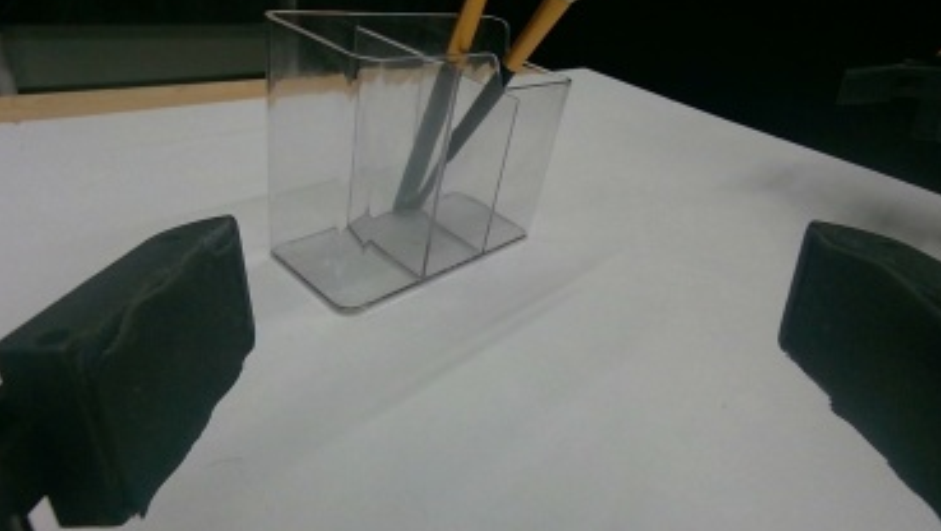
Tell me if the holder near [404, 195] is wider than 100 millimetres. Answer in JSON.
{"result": true}
